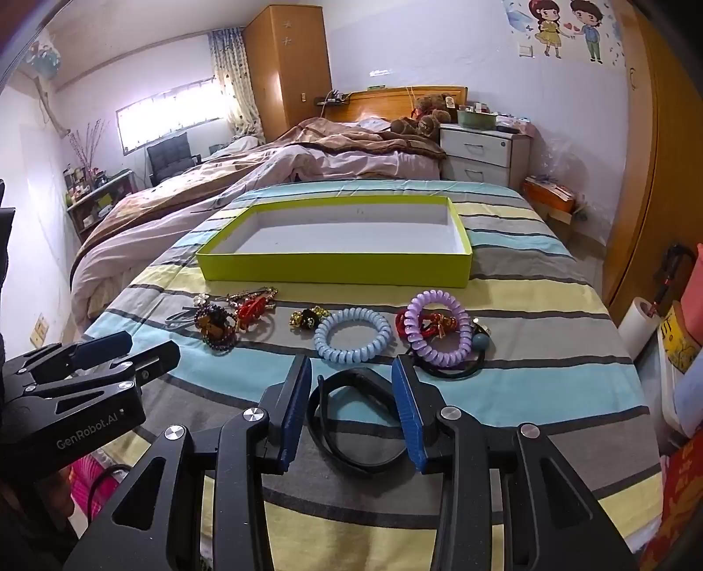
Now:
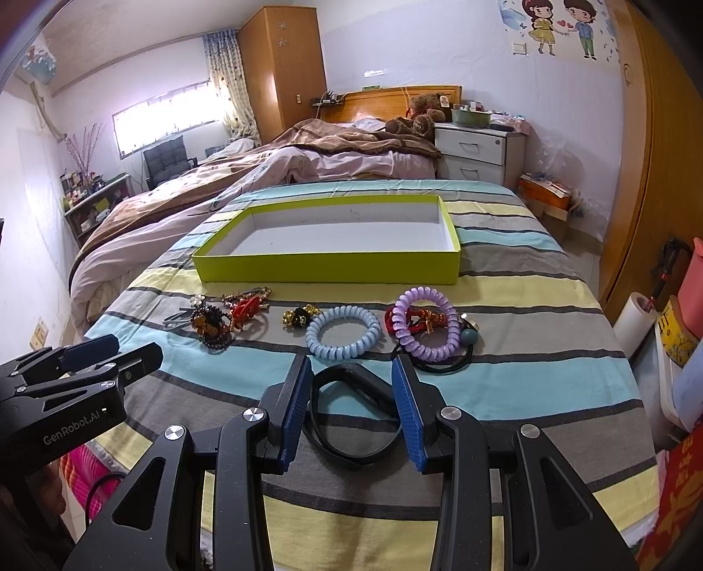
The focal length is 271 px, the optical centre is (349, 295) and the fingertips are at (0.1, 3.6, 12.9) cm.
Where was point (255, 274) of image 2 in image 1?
[260, 274]
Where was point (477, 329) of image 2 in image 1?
[489, 333]
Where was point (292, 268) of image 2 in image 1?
[299, 267]
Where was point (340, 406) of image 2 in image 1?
[350, 412]
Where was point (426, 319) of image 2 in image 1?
[438, 323]
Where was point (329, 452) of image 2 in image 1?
[339, 460]
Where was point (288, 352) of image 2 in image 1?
[294, 354]
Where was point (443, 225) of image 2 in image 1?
[452, 226]
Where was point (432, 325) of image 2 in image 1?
[444, 329]
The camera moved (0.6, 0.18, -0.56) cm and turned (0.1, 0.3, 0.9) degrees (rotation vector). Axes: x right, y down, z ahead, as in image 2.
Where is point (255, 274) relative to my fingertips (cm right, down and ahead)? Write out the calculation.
In image 1: (260, 274)
Lens distortion: small
Corrected for the turn = (260, 274) rotated by (-0.1, -0.3, -0.9) degrees = (258, 276)
Disparity in x = 258 - 255 = 3 px, too small to triangulate
Depth by eye: about 26.2 cm
Right of the camera: about -9.5 cm
Down from the camera: about -2.1 cm
From the fingertips = (right, down, depth) - fingertips = (-9.5, -2.1, 26.2) - (0.1, 3.6, 12.9) = (-9.6, -5.7, 13.3) cm
Between the fingers? no
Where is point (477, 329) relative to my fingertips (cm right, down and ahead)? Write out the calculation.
In image 1: (489, 333)
Lens distortion: too large to triangulate
Depth by eye: about 17.7 cm
Right of the camera: about 9.2 cm
Down from the camera: about 2.4 cm
From the fingertips = (right, down, depth) - fingertips = (9.2, 2.4, 17.7) - (0.1, 3.6, 12.9) = (9.1, -1.2, 4.8) cm
Between the fingers? no
